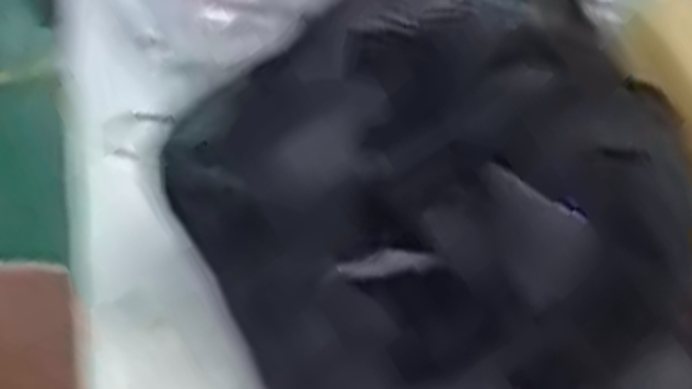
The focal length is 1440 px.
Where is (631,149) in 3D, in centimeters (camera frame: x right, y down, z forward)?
(9.6, -1.5, 48.5)

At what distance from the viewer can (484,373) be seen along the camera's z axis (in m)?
0.458

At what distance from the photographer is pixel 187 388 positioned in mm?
482

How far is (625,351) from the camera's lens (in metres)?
0.462

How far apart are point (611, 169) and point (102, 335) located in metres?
0.189

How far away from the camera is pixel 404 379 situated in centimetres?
44.9

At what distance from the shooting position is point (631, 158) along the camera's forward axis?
48.4 centimetres

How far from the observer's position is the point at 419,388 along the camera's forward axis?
450mm

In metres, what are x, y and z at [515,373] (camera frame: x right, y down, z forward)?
(0.054, 0.057, 0.459)

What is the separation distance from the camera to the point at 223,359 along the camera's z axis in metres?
0.483

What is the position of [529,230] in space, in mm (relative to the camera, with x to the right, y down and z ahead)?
(61, 12, 479)

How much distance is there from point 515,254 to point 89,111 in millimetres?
255

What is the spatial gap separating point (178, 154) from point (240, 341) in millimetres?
102

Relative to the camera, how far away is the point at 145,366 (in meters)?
0.490

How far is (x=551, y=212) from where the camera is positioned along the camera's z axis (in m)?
0.480
